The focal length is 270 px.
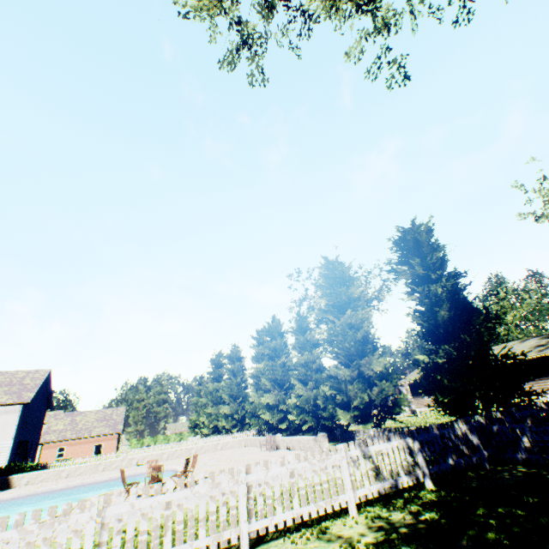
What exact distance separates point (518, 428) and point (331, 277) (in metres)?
14.4

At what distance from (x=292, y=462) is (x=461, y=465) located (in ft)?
18.9

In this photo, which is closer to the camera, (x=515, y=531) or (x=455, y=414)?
(x=515, y=531)

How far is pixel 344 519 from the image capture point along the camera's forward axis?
6.16 m

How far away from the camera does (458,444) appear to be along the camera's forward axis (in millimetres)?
8625

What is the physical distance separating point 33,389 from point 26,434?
487 centimetres

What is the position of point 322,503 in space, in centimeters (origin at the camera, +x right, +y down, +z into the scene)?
(110, 521, 624)

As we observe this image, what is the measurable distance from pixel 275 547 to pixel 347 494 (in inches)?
81.1

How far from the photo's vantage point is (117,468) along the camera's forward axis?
76.7 ft

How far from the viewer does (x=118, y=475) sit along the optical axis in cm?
1956

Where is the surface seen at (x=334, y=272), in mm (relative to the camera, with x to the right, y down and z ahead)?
(4690, -169, 21594)

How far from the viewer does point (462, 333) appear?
43.8ft

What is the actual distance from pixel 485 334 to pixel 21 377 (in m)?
46.3

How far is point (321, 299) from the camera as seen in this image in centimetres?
2211

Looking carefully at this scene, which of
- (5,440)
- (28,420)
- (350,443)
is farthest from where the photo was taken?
(28,420)

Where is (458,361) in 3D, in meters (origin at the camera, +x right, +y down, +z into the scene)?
(8.98, 4.25, 13.40)

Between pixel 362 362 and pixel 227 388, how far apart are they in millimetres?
22173

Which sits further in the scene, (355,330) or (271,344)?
(271,344)

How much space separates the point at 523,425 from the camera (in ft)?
27.5

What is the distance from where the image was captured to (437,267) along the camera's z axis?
1575cm

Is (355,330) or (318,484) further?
(355,330)

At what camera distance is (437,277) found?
14.6 metres

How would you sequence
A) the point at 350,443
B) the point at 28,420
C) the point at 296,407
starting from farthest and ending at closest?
the point at 28,420
the point at 296,407
the point at 350,443
